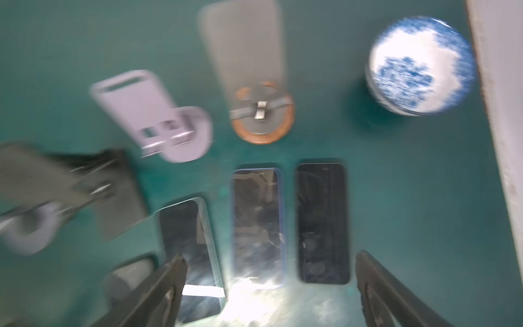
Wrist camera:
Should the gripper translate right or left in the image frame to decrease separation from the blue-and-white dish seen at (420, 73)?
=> Right
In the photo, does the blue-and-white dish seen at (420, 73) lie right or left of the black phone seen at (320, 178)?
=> Right
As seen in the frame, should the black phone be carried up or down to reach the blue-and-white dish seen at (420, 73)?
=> Up
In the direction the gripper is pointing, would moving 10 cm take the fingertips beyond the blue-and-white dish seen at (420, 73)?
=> No
